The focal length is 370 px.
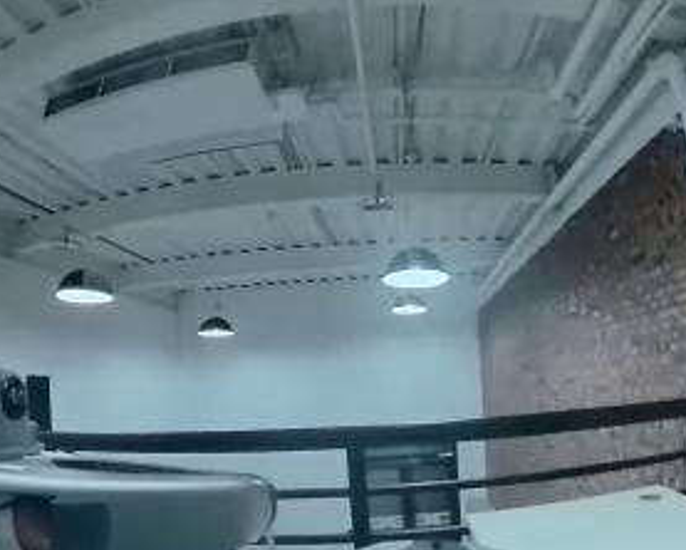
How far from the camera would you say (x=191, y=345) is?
552.8 centimetres

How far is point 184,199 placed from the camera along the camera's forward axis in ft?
11.52

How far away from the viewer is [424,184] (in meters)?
3.20

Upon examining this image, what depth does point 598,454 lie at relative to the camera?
81.89 inches

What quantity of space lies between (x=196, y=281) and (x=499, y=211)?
404.0 cm

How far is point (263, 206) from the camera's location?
344.7 centimetres

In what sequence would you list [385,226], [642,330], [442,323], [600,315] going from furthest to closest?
1. [442,323]
2. [385,226]
3. [600,315]
4. [642,330]

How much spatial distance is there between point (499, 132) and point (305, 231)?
2.54 m

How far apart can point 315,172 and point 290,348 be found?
9.155ft

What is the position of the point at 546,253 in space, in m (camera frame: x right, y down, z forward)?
(1.909, -0.264, 3.274)

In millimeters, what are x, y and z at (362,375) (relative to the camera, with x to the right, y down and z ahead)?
(248, 1392, 5145)

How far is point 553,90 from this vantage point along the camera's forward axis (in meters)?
1.78

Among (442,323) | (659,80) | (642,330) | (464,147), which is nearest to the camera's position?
(659,80)

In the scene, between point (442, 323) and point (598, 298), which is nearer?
point (598, 298)

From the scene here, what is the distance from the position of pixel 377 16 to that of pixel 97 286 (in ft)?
9.85

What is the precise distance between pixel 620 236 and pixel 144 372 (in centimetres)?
586.5

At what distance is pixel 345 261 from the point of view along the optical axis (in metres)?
5.00

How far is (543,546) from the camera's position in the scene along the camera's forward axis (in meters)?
0.56

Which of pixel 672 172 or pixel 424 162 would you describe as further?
pixel 424 162

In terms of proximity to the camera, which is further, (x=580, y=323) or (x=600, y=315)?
(x=580, y=323)

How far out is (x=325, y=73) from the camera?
7.704 ft

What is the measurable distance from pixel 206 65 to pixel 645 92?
7.302ft

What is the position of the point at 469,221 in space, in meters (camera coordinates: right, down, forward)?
(1.484, -0.678, 4.390)
